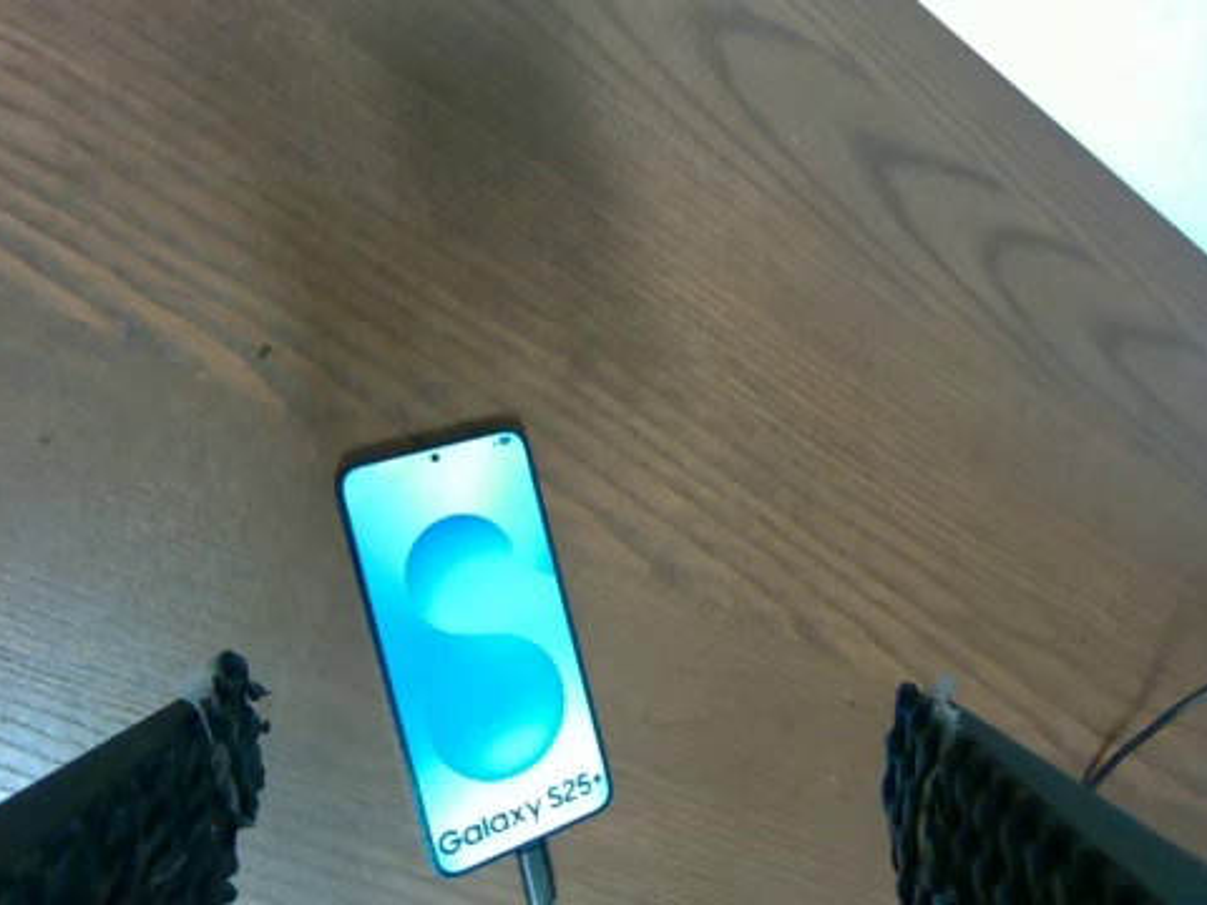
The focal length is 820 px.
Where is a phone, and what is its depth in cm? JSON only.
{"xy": [441, 506], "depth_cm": 30.3}
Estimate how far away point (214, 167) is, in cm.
28.9
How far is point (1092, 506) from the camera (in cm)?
47.0
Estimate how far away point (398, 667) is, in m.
0.293
